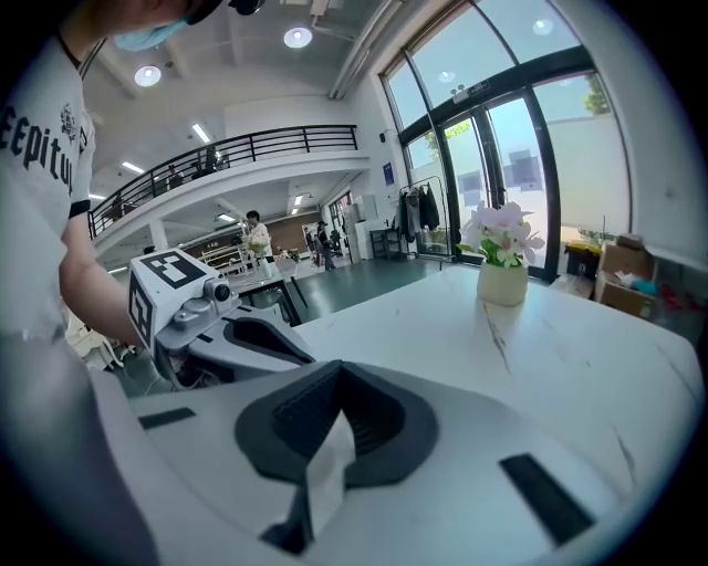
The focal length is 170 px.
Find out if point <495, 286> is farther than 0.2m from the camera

yes

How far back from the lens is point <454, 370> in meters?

around 0.18m

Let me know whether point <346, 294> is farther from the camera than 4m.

no

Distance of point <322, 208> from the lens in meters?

around 4.81m

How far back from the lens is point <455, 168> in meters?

around 2.10m

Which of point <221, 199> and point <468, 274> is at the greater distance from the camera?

point <221, 199>

